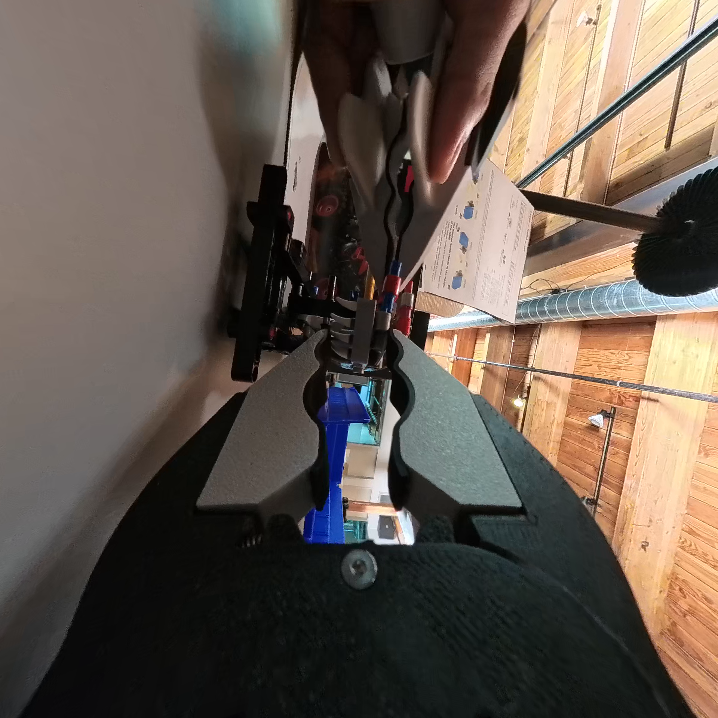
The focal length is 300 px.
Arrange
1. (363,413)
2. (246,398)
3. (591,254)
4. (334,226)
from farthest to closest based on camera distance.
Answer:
(591,254), (363,413), (334,226), (246,398)

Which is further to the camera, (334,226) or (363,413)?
(363,413)

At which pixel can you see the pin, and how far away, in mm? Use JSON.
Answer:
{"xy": [392, 279], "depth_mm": 143}

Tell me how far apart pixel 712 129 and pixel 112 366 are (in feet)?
13.37

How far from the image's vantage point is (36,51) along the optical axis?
4.0 cm

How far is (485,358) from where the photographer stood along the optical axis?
4668 mm

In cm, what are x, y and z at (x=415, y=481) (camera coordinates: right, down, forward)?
(1.3, 2.8, 6.9)

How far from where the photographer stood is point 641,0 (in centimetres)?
313.0

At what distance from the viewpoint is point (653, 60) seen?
9.616 feet

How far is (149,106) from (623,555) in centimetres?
334.5

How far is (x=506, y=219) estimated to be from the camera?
65.0 cm

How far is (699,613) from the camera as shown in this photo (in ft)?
6.71

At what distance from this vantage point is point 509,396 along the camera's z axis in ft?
14.74

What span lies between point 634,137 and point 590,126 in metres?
0.47

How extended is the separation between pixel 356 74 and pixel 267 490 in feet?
0.55

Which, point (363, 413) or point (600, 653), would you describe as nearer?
point (600, 653)

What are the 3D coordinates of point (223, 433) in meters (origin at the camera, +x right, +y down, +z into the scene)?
(-0.035, 0.020, 0.079)

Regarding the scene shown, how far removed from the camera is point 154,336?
0.07 m
